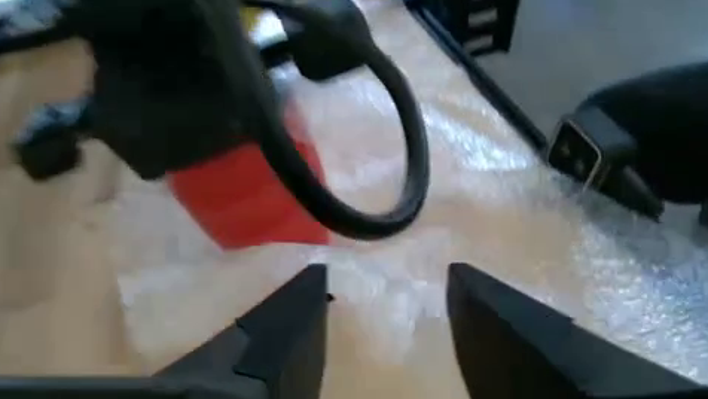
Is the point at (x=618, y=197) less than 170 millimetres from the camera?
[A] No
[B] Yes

A

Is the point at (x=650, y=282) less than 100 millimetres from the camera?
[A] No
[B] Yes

A

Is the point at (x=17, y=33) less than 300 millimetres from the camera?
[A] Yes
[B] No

B

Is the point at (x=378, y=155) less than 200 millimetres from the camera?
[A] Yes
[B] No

B

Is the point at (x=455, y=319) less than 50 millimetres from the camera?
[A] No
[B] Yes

A

